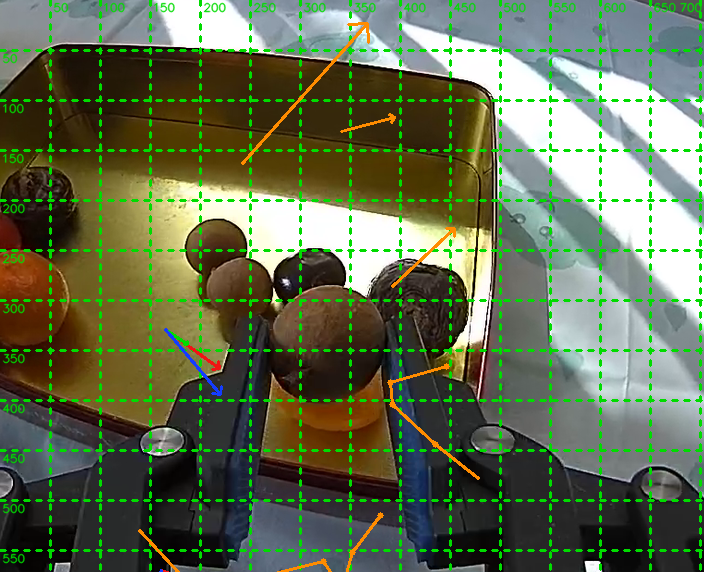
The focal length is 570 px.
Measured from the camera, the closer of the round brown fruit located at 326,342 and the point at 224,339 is the round brown fruit located at 326,342.
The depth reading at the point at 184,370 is 21.0 cm.
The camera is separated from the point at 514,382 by 20.9 cm.
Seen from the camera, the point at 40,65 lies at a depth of 25.2 cm.
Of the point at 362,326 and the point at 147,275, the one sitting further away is the point at 147,275.
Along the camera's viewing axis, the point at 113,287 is 23.0 cm out.
